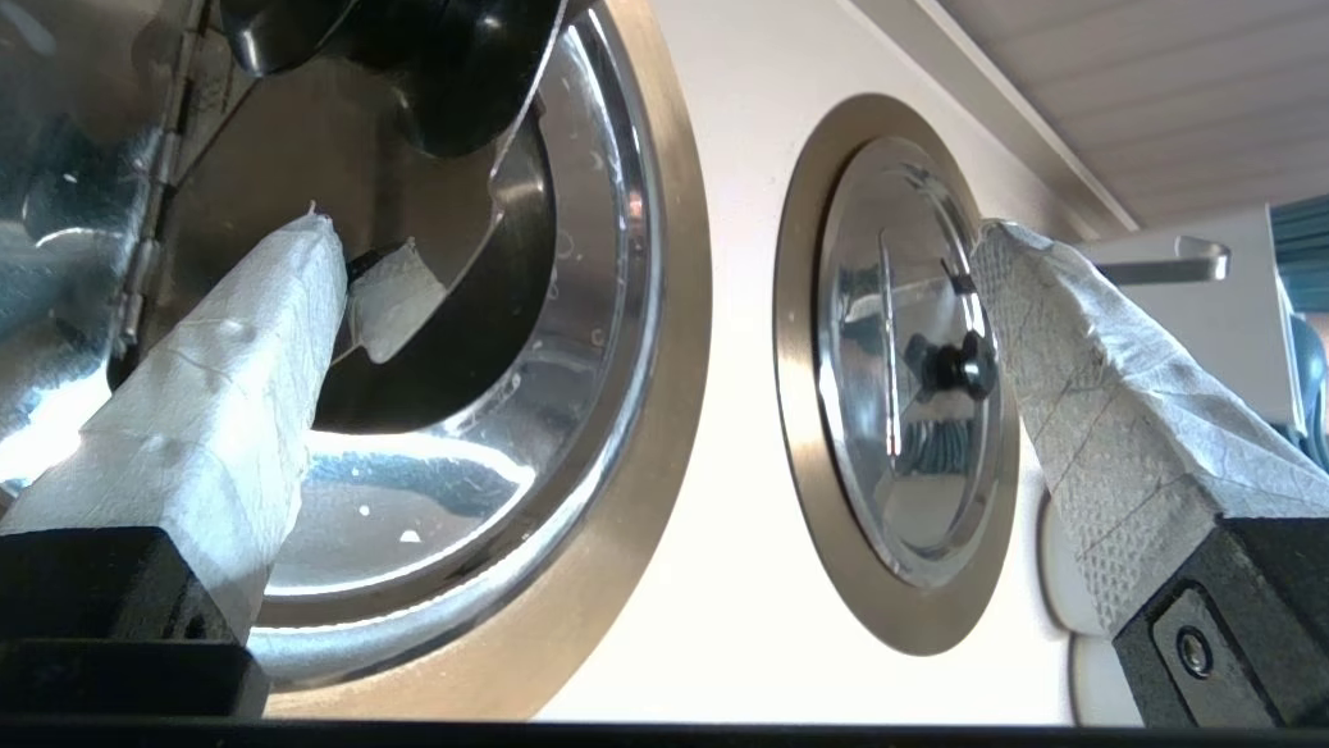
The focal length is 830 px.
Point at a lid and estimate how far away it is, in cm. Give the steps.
Position in the image: (899, 419)
Edges: (837, 108), (944, 648)
Apparent size = √((944 - 837)² + (648 - 108)²) = 550 px
True size ≈ 28.8 cm
Depth = focal length · true size / apparent size = 830 · 28.8 / 550 = 43.5 cm
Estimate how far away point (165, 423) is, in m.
0.09
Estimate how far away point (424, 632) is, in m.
0.21
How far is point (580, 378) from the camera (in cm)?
27.1
